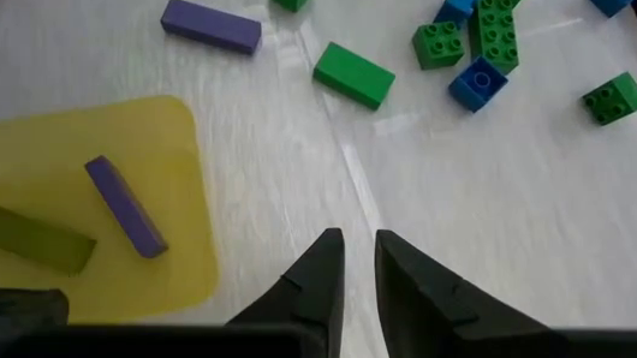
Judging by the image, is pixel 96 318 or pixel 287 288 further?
pixel 96 318

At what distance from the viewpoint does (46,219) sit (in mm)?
278

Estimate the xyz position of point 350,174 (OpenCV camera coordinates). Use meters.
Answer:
(0.025, -0.003, 0.311)

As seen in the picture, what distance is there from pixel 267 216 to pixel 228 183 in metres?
0.039

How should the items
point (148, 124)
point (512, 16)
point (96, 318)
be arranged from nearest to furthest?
point (96, 318), point (148, 124), point (512, 16)

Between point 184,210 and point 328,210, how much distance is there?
0.355 feet

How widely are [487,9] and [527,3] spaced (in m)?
0.066

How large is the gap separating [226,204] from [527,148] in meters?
0.255

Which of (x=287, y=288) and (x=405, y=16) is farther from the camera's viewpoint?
(x=405, y=16)

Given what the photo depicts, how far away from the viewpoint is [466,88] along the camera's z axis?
0.315 metres

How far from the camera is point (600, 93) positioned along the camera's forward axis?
0.328 m

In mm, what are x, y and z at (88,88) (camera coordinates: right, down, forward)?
(-180, -71, 305)

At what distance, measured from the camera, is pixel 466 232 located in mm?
310

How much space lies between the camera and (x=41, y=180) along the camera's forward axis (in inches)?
11.19

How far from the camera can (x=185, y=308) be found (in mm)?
274

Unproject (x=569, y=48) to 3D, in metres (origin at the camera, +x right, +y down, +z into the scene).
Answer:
(0.233, -0.121, 0.363)

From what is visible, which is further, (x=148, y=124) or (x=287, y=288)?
(x=148, y=124)

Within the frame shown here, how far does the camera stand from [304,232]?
296mm

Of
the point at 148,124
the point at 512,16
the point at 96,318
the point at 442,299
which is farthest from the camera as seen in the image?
the point at 512,16

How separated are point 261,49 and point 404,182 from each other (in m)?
0.161

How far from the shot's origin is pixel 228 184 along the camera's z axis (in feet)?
0.979

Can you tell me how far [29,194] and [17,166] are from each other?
0.023 metres

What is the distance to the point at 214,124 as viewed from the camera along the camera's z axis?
0.309 metres
